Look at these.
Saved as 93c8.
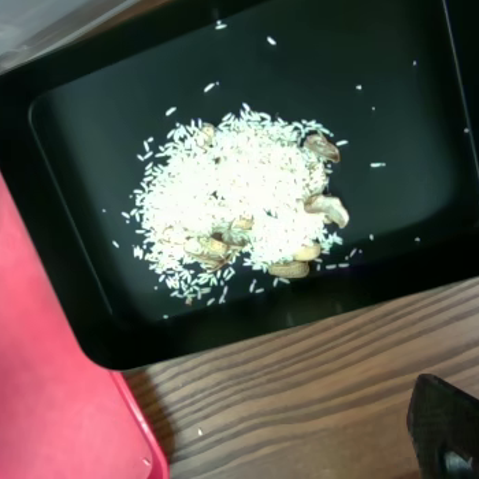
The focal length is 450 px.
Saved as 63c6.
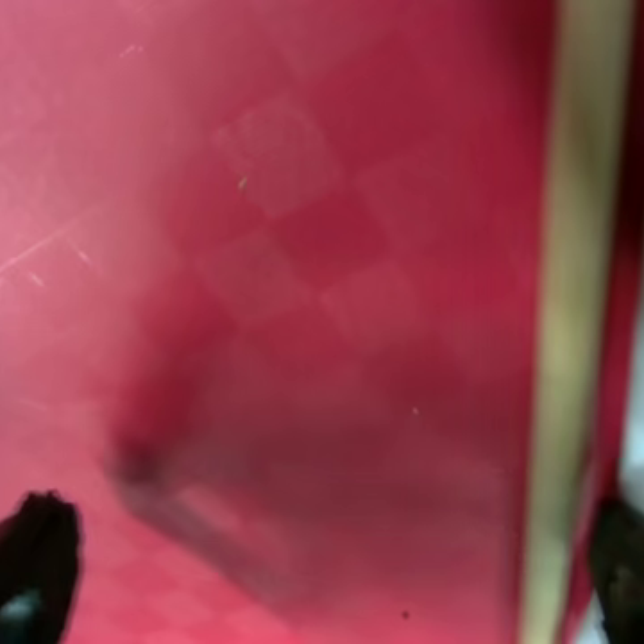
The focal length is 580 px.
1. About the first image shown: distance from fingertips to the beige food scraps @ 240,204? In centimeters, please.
18.8 cm
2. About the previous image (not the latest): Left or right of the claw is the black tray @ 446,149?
right
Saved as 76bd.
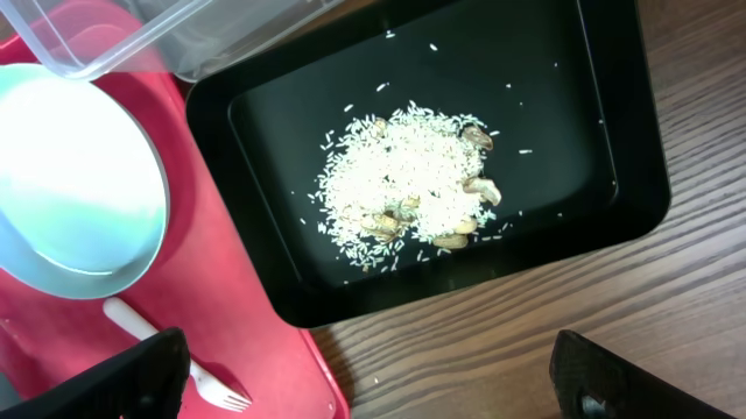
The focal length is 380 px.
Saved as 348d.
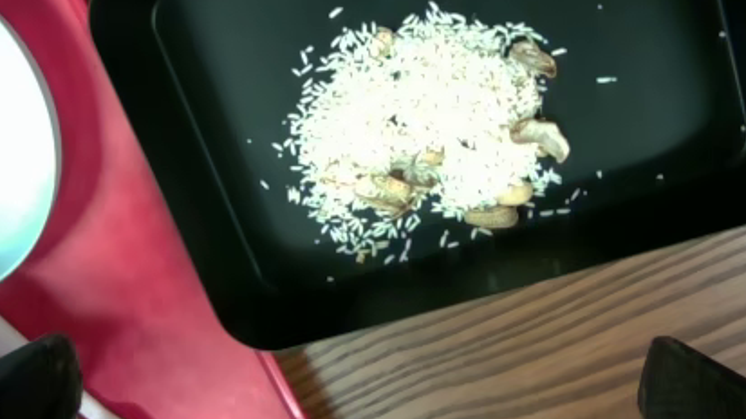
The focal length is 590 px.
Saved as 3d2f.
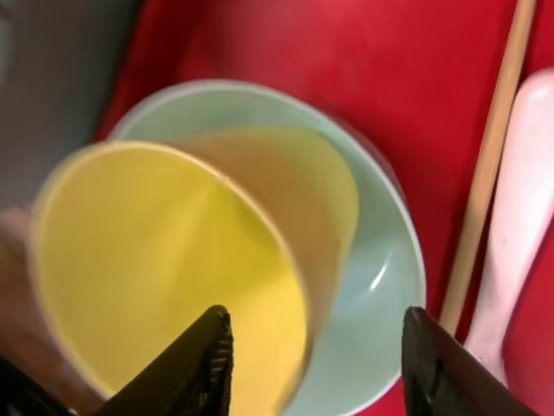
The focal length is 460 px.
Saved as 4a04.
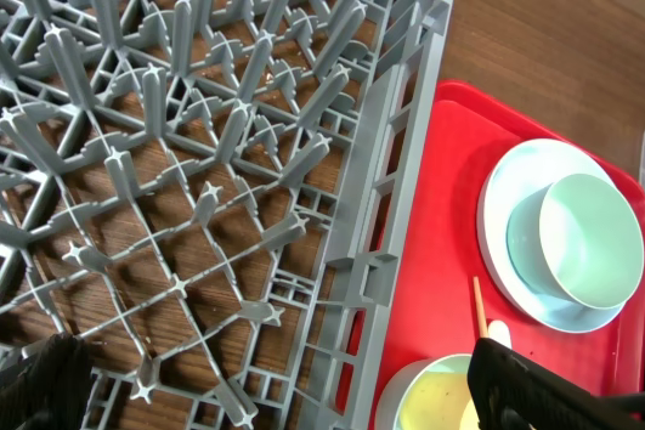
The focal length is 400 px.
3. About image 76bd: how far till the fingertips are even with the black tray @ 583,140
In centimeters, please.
18.3 cm
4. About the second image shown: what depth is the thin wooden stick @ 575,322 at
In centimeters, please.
7.9 cm
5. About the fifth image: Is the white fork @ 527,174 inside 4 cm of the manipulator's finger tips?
no
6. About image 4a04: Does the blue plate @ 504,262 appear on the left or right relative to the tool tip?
right
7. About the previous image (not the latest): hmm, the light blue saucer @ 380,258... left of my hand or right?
right
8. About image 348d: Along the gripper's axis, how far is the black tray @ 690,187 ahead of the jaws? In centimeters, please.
17.0 cm
